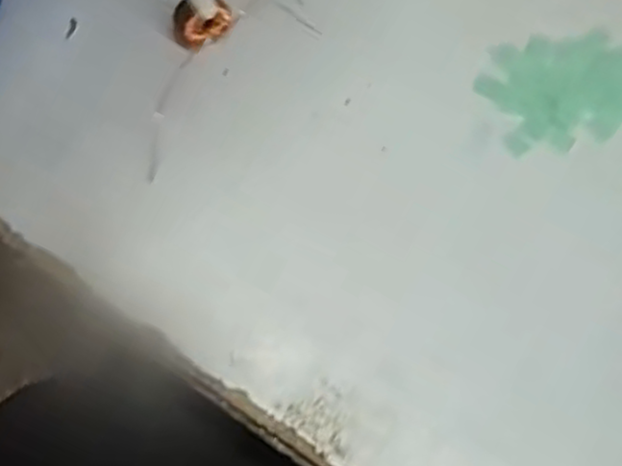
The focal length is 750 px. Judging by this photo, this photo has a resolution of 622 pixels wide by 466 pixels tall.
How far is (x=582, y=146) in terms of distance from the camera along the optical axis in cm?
34.2

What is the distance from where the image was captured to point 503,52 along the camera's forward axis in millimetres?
353

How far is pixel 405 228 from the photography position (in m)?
0.331

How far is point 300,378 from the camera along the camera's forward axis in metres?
0.311

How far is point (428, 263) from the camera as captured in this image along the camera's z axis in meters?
0.326

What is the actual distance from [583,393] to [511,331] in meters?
0.037

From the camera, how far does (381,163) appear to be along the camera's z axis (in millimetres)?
339

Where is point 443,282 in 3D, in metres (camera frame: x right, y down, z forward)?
(0.057, 0.021, 0.325)

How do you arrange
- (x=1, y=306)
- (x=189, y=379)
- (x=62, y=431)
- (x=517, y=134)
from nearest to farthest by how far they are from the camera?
1. (x=189, y=379)
2. (x=517, y=134)
3. (x=62, y=431)
4. (x=1, y=306)

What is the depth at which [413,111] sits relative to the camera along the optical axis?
1.132 feet

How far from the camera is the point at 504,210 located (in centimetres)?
33.3

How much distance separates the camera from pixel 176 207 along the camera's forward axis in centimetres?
33.3

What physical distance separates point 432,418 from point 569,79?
0.560ft

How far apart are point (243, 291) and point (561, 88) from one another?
0.578 feet

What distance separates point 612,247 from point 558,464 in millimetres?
96

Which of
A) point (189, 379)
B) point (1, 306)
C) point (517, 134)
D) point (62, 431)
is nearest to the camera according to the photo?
point (189, 379)

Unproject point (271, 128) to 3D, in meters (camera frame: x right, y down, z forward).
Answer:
(-0.018, -0.049, 0.344)

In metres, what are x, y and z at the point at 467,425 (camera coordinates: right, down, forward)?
(0.064, 0.078, 0.308)

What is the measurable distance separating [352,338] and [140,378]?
206mm

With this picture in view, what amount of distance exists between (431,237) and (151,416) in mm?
236

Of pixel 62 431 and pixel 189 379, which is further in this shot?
pixel 62 431

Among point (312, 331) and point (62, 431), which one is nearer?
point (312, 331)

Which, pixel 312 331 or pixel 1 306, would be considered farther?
pixel 1 306
